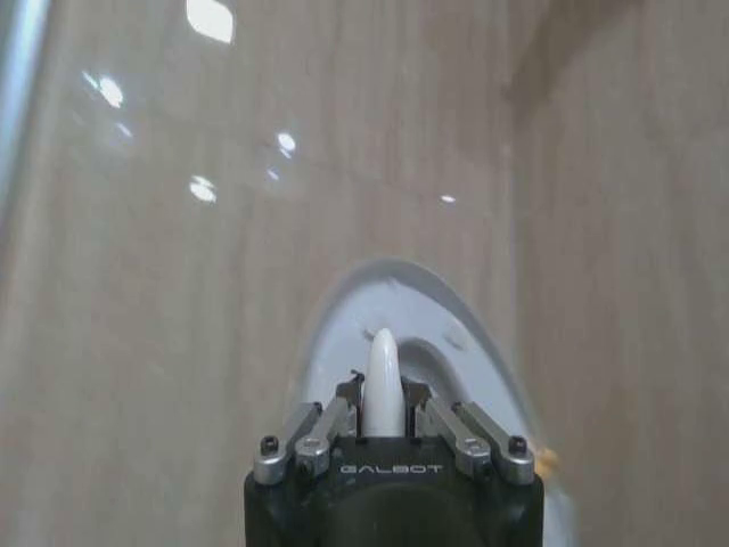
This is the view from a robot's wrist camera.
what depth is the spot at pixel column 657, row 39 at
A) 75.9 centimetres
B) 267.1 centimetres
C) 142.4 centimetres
A)

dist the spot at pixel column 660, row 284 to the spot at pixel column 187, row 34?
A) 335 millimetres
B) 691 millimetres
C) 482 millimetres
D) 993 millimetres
D)

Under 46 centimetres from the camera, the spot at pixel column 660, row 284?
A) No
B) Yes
A)

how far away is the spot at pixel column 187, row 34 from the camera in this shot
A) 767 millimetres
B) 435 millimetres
A)

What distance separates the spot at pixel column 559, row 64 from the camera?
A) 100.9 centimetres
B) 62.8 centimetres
A)

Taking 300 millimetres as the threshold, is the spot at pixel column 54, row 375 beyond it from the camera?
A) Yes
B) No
A)

